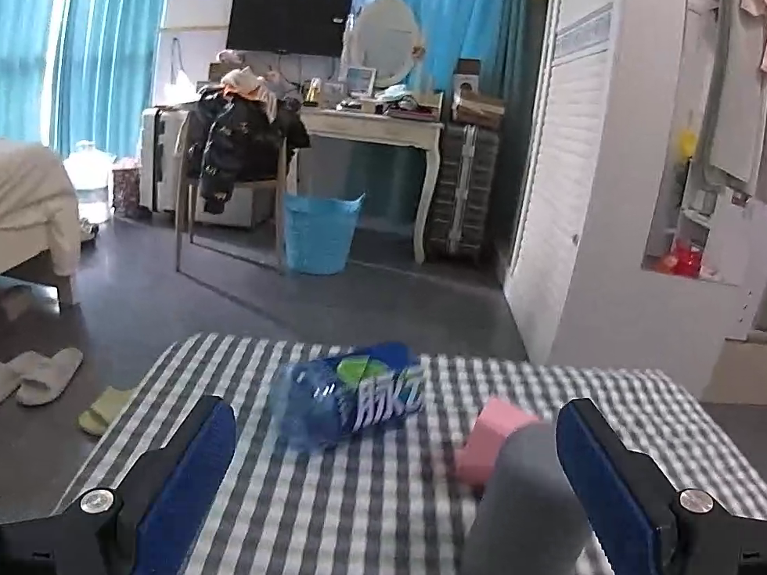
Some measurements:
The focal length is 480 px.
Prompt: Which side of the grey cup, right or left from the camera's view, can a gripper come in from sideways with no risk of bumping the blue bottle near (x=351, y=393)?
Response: right

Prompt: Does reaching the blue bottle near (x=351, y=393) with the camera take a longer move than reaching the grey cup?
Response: yes

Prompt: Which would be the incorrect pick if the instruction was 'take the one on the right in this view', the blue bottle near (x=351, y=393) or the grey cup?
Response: the blue bottle

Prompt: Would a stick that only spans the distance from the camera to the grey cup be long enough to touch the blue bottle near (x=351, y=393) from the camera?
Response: no

